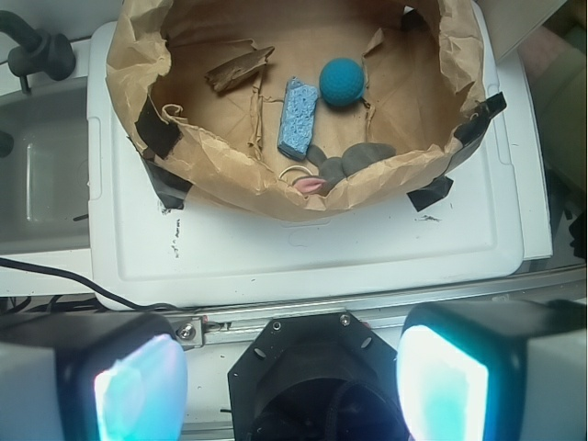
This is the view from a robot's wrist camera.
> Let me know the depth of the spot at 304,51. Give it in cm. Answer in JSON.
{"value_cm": 28.2}
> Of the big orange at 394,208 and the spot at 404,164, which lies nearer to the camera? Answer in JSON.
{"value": null}
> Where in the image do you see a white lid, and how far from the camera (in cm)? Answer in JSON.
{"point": [303, 248], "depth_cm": 27.3}
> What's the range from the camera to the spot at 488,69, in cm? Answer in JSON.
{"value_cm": 27.4}
